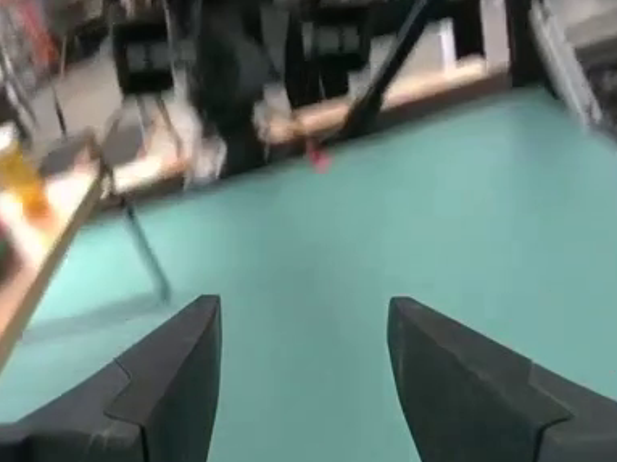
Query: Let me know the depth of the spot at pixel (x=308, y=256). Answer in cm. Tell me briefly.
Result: Measured from the camera, the spot at pixel (x=308, y=256) is 50.0 cm away.
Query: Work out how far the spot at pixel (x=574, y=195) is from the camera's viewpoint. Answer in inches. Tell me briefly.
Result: From the lens, the spot at pixel (x=574, y=195) is about 18.4 in away.
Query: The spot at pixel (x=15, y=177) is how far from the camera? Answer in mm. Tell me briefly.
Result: From the lens, the spot at pixel (x=15, y=177) is about 372 mm away.
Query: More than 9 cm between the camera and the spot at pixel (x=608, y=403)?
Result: Nope.
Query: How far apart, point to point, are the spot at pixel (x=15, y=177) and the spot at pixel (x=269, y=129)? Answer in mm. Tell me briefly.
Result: The spot at pixel (x=15, y=177) and the spot at pixel (x=269, y=129) are 386 mm apart.
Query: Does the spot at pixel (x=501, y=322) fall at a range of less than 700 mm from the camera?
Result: Yep.
